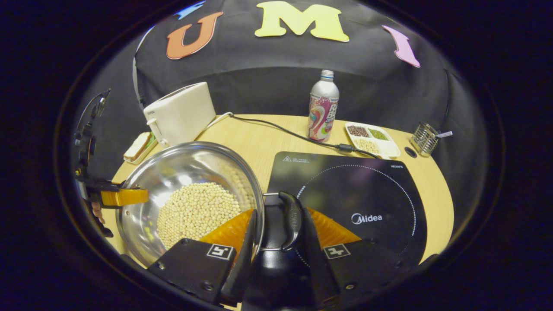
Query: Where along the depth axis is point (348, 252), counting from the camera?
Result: 5.5cm.
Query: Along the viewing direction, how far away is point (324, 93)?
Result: 25.8cm.
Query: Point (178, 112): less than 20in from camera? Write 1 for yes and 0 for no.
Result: 1
